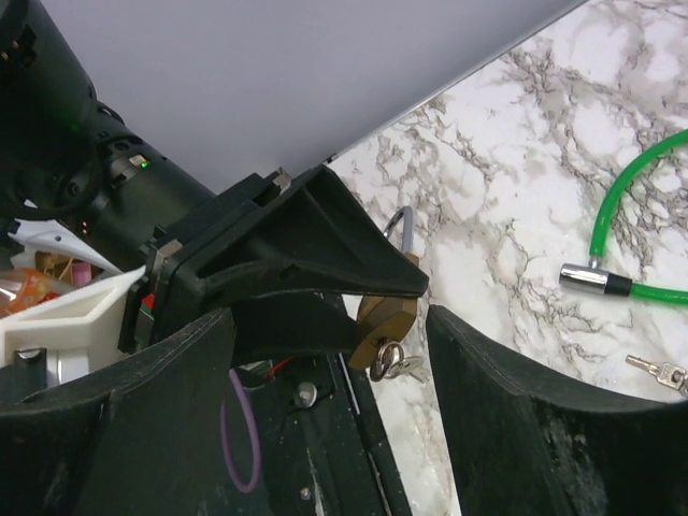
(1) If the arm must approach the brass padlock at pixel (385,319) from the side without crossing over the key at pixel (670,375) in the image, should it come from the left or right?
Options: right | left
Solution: left
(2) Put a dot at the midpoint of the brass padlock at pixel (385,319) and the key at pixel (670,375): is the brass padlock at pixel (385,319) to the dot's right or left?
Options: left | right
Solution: left
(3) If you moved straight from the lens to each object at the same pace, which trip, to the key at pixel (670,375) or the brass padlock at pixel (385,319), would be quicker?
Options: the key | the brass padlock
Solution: the brass padlock
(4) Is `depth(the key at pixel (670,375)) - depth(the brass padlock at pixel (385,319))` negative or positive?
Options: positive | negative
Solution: positive
